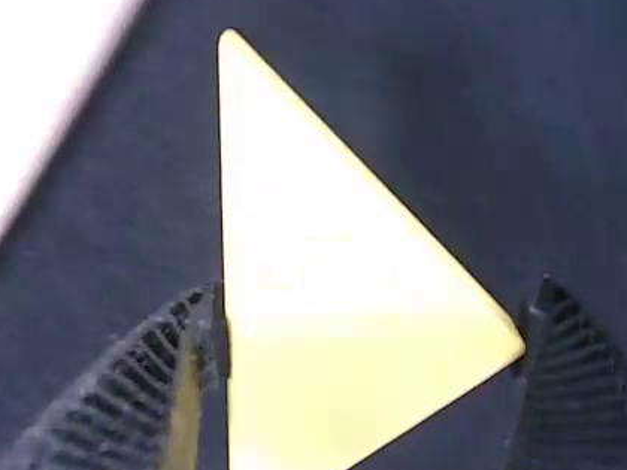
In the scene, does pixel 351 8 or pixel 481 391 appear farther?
pixel 481 391

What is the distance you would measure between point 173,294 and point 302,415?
0.172ft

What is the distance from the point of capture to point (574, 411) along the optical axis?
0.096m

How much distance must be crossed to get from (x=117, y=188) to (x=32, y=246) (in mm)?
24

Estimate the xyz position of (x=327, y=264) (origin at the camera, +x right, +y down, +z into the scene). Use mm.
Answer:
(2, 5, 117)

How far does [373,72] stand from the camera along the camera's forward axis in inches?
6.03

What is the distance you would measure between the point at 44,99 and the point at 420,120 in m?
0.084

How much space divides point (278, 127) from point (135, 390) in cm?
4.6

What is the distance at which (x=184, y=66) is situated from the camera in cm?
14.7

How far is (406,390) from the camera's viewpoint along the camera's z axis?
0.406ft

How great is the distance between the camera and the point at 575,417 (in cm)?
9.5

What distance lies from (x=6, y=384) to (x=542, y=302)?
0.414 feet

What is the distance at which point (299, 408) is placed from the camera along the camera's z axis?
0.418ft

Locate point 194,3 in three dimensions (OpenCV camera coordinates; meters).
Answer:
(-0.025, -0.050, 0.143)

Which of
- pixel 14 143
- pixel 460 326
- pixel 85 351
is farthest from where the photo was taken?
pixel 85 351

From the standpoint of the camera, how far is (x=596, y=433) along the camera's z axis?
0.303 ft

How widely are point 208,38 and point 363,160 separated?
0.149 feet

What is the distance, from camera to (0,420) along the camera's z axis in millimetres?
169

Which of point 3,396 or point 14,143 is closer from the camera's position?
point 14,143

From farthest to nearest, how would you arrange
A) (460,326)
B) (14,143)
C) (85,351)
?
(85,351), (14,143), (460,326)

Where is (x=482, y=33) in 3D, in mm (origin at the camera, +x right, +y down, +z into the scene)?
(38, -46, 154)

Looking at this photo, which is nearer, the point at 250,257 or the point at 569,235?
the point at 250,257

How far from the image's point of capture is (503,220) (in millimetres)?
171
